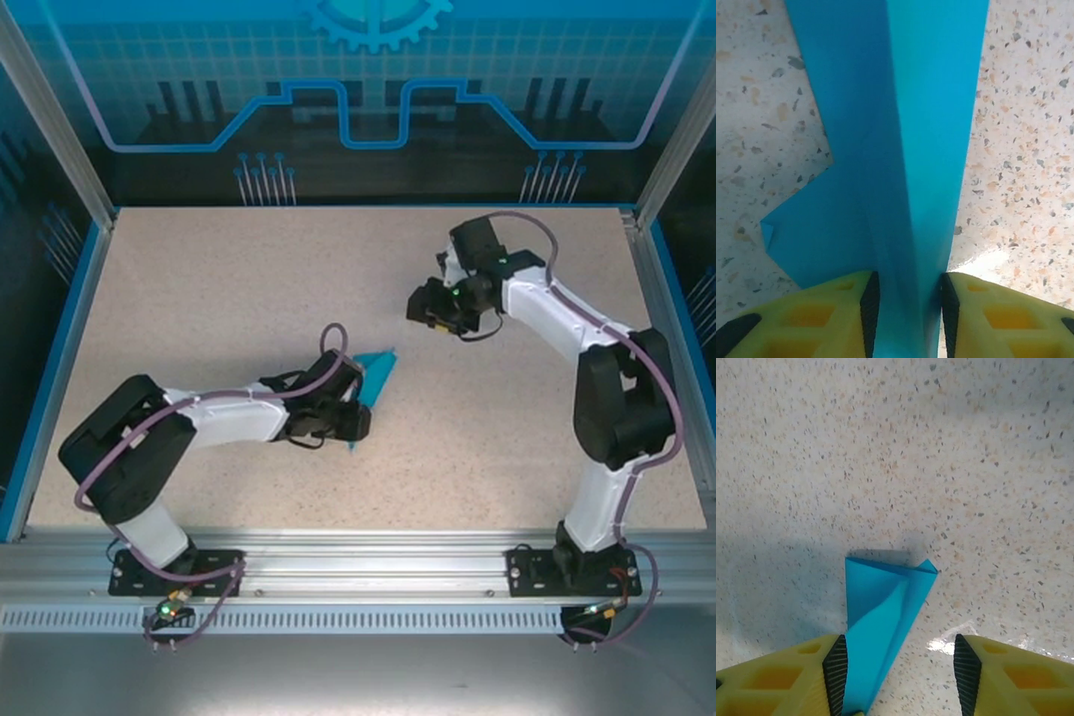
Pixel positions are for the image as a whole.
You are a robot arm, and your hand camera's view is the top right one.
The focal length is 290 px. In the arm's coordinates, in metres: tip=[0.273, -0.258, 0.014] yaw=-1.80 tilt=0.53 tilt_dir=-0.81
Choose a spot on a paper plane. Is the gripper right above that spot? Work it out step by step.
Paper plane: pixel (890, 112)
Spot straight below the gripper: (908, 284)
Error right in the picture ~ -0.006 m
Error up in the picture ~ 0.055 m
Picture right, in the arm's axes = (cos(yaw), sin(yaw)) = (cos(-1.80), sin(-1.80)) = (-0.227, -0.974)
Picture up, in the arm's axes = (-sin(yaw), cos(yaw)) = (0.974, -0.227)
Move = error right * picture right + error up * picture up = -0.006 * (-0.227, -0.974) + 0.055 * (0.974, -0.227) = (0.055, -0.007) m
Goal = tip + move = (0.273, -0.258) + (0.055, -0.007) = (0.328, -0.265) m
Distance to move = sqrt(0.055**2 + (-0.007)**2) = 0.055 m
Lined up (within 0.02 m)? 0.055 >= 0.02, so no
